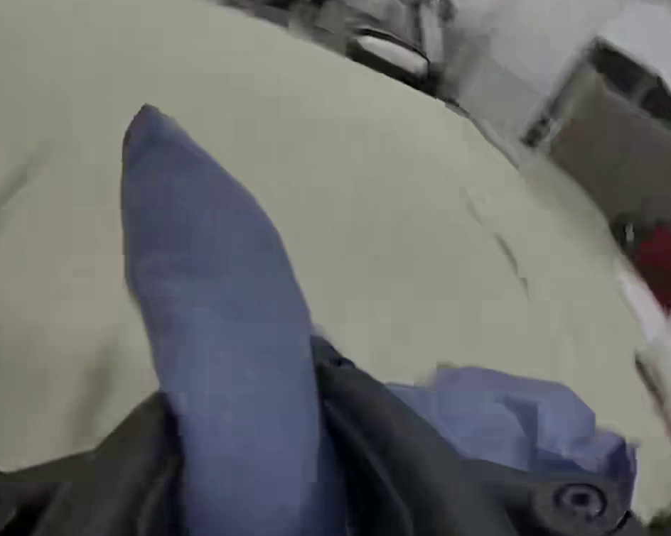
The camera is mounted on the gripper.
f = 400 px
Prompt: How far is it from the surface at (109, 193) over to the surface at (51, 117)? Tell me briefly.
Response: Estimated: 5.0 in.

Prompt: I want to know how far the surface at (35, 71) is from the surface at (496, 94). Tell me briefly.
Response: Close to 125.2 in.

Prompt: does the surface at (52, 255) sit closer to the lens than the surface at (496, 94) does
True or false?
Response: true

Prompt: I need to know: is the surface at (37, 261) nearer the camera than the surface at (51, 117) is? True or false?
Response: true

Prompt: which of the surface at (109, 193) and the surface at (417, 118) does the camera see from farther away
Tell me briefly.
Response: the surface at (417, 118)

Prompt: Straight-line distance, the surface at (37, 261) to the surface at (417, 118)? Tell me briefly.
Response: 31.1 in or so.

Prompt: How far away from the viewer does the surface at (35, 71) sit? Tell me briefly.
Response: Close to 13.3 in.

